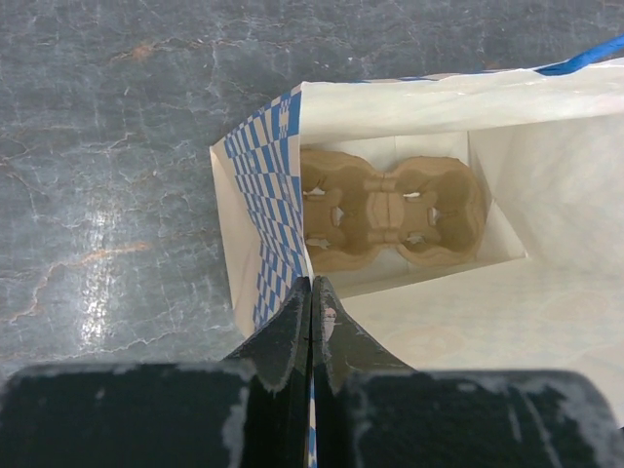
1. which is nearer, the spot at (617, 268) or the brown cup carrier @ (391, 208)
spot at (617, 268)
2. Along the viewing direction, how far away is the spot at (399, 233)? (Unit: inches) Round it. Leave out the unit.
16
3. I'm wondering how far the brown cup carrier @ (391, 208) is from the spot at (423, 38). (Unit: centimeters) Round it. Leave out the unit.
19
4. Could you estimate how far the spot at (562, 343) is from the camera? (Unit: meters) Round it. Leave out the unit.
0.26
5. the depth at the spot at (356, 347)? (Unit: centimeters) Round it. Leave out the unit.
9
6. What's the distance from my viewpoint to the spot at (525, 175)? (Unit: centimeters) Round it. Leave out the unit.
36
